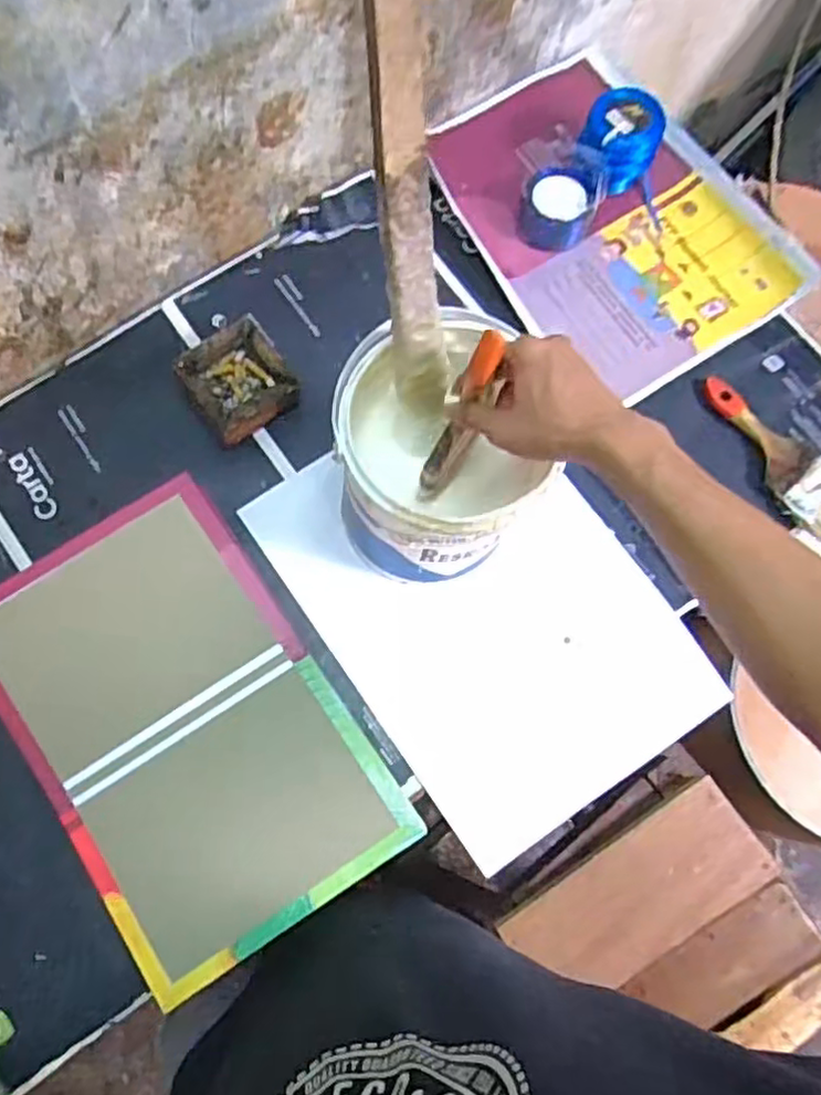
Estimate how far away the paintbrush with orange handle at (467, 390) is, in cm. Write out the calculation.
Opposite edges: (504, 336), (425, 496)
Real size ≈ 14.0 cm
Size in the image = √((504 − 425)² + (496 − 336)²) = 178 px
Focal length ≈ 710 px
Distance from the camera = focal length × real size / size in the image = 710 × 14.0 / 178 = 55.8 cm
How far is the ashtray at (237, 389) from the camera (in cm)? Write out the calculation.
Opposite edges: (208, 337), (267, 425)
Real size ≈ 11.6 cm
Size in the image = √((267 − 208)² + (425 − 337)²) = 106 px
Distance from the camera = focal length × real size / size in the image = 710 × 11.6 / 106 = 77.7 cm
